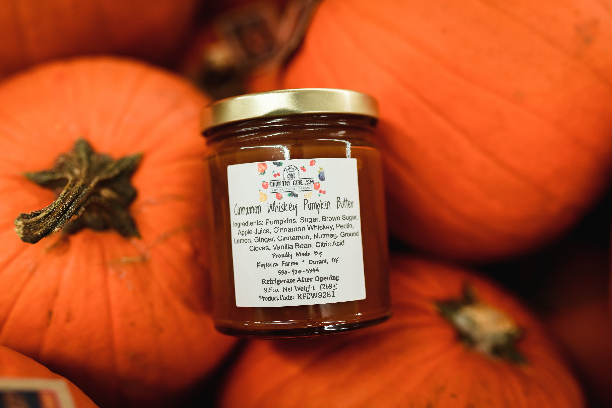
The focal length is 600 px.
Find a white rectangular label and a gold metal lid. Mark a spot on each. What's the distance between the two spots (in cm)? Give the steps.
White rectangular label: at (296, 232), depth: about 23.8 cm
Gold metal lid: at (287, 105), depth: about 24.1 cm
Offset in the image plane: about 5.1 cm
Depth offset = 24.1 - 23.8 = 0.3 cm
Distance = sqrt(offset in the image plane^2 + depth offset^2) = sqrt(5.1^2 + 0.3^2) = 5.1 cm
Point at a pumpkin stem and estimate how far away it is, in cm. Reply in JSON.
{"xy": [83, 195], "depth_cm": 25.0}
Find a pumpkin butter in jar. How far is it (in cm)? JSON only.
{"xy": [295, 213], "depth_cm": 23.8}
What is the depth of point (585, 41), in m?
0.272
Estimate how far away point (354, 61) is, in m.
0.294
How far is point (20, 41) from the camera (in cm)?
33.3
